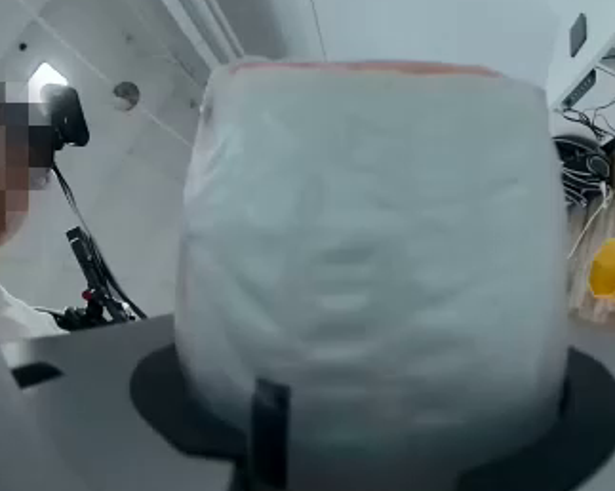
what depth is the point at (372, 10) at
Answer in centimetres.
116.0 centimetres.
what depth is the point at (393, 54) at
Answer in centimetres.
140.7 centimetres.
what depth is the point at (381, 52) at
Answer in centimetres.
145.0 centimetres.
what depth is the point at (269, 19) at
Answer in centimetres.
166.8 centimetres.
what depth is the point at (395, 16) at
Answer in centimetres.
111.7 centimetres.
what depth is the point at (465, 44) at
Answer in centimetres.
105.0 centimetres.
